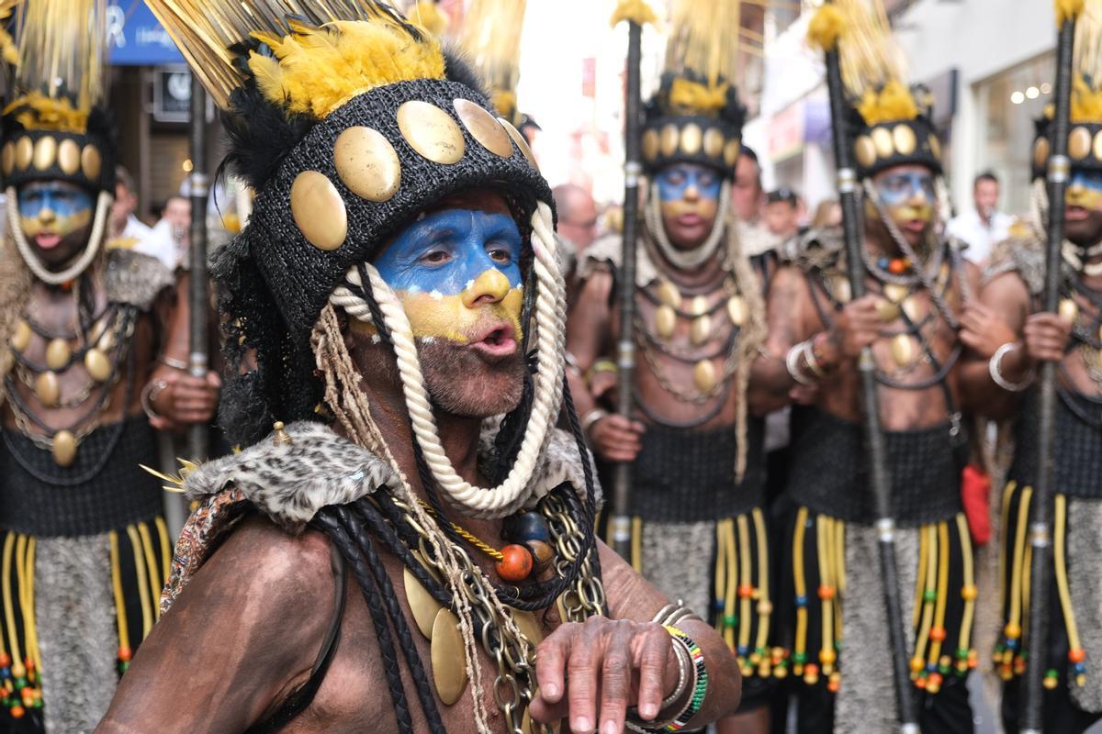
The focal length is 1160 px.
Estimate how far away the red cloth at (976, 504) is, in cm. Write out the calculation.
Edge pixels: (975, 465), (976, 544)
Actual size ≈ 30.7 cm
Apparent size = sqrt((976 - 975)^2 + (544 - 465)^2) = 79 px
Distance = focal length * actual size / apparent size = 1160 * 30.7 / 79 = 450.8 cm
